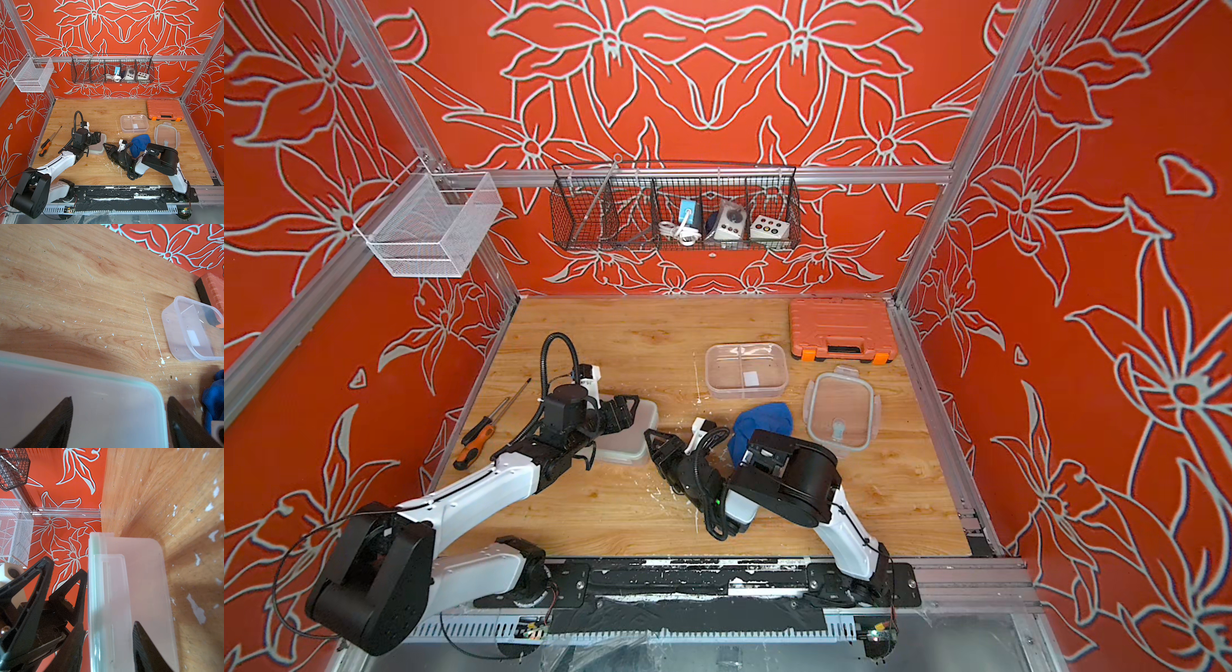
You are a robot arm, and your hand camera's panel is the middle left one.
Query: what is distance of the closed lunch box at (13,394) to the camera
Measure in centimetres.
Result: Approx. 14.1 centimeters.
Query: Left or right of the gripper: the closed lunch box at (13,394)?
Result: Left.
